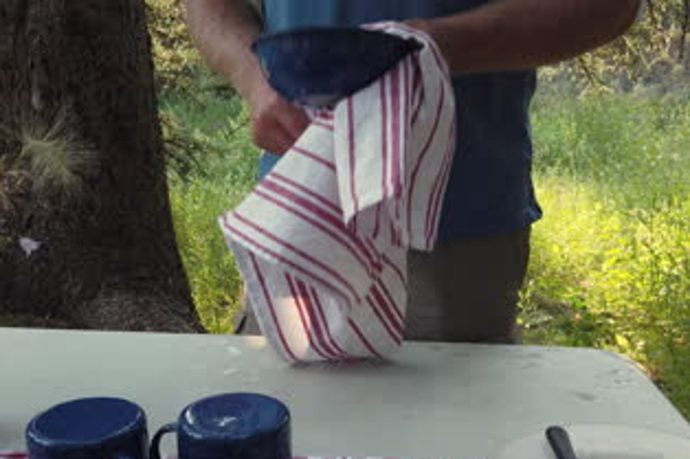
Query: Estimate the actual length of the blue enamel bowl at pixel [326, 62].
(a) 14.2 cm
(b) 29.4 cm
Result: (a)
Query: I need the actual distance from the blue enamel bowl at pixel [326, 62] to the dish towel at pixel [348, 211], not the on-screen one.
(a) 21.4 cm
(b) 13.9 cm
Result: (b)
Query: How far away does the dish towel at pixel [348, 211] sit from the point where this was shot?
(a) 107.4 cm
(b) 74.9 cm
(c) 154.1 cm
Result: (a)
